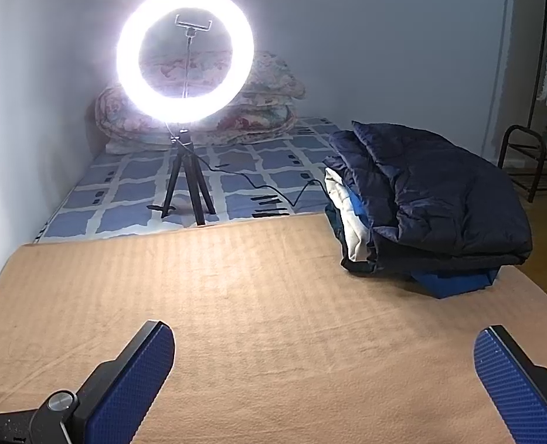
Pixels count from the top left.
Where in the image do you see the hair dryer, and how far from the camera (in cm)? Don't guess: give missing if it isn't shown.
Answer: missing
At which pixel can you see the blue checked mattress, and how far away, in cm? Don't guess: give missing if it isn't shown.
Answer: x=226, y=181, 94.8 cm
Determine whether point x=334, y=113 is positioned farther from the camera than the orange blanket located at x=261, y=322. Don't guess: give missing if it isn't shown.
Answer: Yes
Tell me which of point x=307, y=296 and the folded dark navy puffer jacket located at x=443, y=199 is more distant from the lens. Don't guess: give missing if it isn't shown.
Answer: Point x=307, y=296
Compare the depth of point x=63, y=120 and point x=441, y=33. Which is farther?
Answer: Point x=441, y=33
